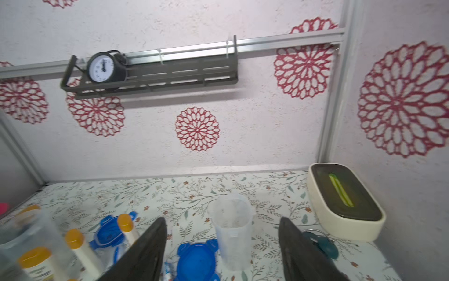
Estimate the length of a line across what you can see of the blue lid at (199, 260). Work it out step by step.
Real size: about 8.3 cm
Opposite edges: (179, 260), (215, 260)
Apparent size = 215 - 179 = 36 px
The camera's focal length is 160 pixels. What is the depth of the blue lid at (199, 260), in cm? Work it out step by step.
Distance = focal length * real size / apparent size = 160 * 8.3 / 36 = 36.9 cm
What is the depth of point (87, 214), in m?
0.510
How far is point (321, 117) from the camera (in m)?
0.565
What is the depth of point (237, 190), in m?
0.528
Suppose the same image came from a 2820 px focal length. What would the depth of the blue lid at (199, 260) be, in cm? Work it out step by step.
Distance = focal length * real size / apparent size = 2820 * 8.3 / 36 = 650.2 cm
